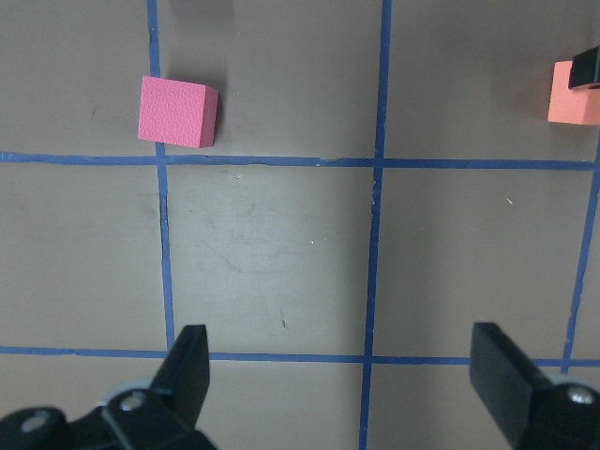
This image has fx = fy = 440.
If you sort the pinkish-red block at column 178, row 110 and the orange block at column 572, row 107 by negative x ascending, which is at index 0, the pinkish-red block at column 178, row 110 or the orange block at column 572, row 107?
the orange block
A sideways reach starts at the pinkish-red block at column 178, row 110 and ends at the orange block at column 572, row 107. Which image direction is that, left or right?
right
